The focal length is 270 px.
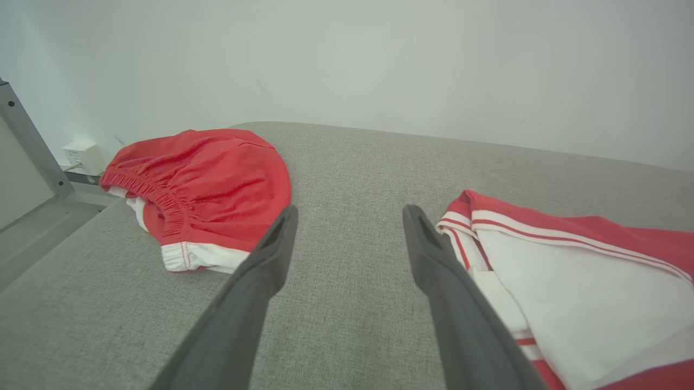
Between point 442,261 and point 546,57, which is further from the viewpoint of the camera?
point 546,57

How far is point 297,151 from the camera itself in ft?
1.176

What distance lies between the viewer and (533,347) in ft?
0.504

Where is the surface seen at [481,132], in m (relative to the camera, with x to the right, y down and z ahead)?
(0.292, -0.164, 0.578)

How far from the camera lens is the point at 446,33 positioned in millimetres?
488

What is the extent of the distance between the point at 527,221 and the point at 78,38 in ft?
3.192

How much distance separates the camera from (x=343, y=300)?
0.605 ft

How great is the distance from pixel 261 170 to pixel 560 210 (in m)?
0.312

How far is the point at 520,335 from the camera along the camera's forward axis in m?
0.160

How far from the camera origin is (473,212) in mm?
221

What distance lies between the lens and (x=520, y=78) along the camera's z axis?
1.671 feet

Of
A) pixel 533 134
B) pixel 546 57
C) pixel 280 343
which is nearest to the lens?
pixel 280 343

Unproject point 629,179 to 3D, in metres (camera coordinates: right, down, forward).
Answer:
(0.377, -0.037, 0.336)

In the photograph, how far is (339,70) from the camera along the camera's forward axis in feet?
1.802

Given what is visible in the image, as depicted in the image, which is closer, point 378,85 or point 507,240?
point 507,240

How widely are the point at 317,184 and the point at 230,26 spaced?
477 mm

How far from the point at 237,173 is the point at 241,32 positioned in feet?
1.475

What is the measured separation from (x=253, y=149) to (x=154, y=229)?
12.8cm

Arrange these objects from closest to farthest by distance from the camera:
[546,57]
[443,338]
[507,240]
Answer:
[443,338] < [507,240] < [546,57]

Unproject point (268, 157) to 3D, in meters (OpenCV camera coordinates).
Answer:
(-0.092, -0.056, 0.298)

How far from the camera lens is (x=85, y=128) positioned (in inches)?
28.24

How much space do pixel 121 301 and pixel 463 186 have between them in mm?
326

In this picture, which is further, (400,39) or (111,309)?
(400,39)
